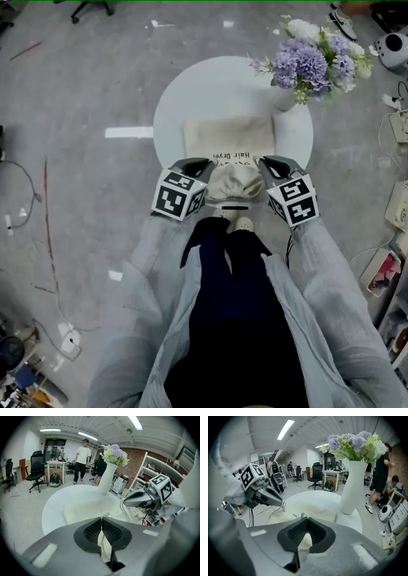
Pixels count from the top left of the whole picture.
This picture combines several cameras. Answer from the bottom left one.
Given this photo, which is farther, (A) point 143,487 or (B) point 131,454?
(B) point 131,454

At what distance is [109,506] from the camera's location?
0.257 metres

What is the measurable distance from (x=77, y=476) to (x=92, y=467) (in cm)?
299.0

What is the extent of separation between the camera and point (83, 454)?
1365 mm

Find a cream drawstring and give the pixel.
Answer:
[105,547]

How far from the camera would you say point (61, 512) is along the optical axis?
0.469 ft

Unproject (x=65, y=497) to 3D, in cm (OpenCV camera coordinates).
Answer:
(-18.9, 1.5, 22.0)

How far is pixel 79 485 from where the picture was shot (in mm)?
381

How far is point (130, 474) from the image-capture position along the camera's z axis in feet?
6.391

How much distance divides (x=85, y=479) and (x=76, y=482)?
761 mm

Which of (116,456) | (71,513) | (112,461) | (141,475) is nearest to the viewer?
(71,513)

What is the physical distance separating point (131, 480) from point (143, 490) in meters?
2.249

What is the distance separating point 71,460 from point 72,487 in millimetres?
4723

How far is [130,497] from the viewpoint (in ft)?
0.602

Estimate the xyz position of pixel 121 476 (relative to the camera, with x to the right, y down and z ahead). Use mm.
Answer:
(954, -848, 2036)

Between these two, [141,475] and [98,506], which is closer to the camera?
[98,506]

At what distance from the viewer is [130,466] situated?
1.865 m

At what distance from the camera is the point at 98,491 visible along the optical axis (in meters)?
0.373
